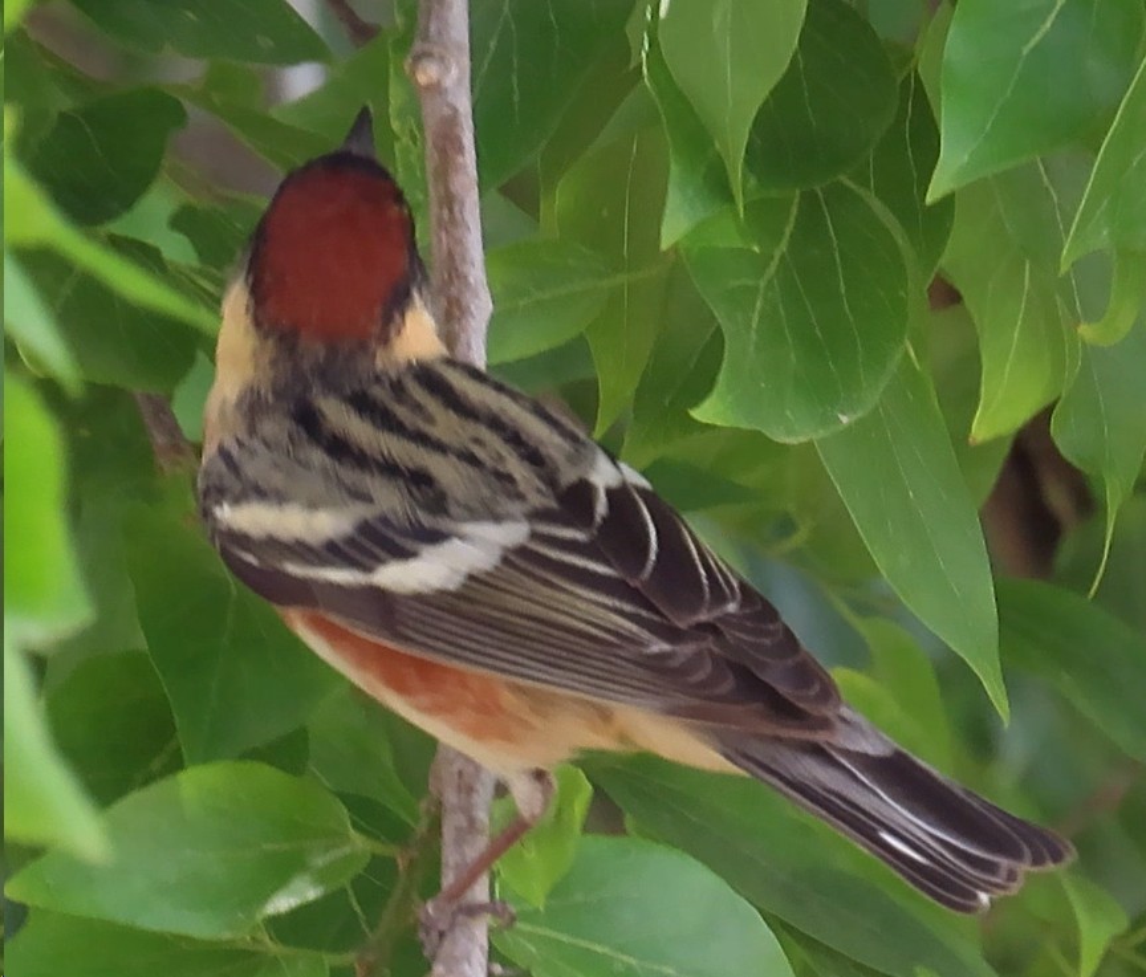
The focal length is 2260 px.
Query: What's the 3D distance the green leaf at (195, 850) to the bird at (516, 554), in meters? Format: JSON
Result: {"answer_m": 0.053}
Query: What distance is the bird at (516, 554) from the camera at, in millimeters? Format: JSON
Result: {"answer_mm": 264}
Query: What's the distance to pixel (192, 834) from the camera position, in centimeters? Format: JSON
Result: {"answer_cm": 23.4}
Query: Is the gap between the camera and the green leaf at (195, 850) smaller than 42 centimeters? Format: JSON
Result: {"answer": true}
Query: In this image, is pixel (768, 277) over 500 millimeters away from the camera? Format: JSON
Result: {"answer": false}
